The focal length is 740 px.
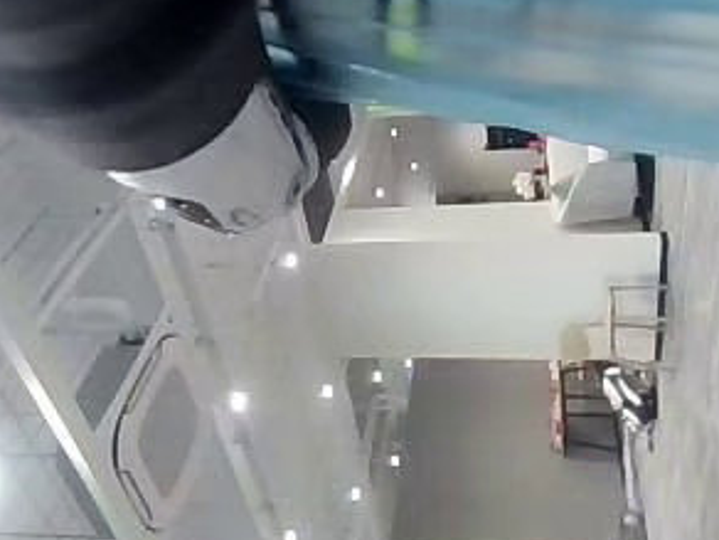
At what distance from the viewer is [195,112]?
68 millimetres

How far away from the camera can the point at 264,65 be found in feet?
0.248

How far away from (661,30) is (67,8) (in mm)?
86

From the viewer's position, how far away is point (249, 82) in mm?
73

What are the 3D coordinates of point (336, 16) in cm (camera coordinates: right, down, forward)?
(-0.2, -2.6, 7.4)

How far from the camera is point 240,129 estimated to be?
3.21 inches

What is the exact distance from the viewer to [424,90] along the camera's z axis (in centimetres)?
7.5

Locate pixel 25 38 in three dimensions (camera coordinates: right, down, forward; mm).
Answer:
(-24, -17, 51)

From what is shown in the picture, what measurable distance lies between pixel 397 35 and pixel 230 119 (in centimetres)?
1.9

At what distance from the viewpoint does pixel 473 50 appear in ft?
0.226

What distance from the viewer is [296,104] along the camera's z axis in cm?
9.1

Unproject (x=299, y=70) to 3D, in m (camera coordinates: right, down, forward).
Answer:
(-0.007, -0.023, 0.084)

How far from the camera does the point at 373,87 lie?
8.0cm

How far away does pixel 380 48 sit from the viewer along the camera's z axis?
7.4 cm
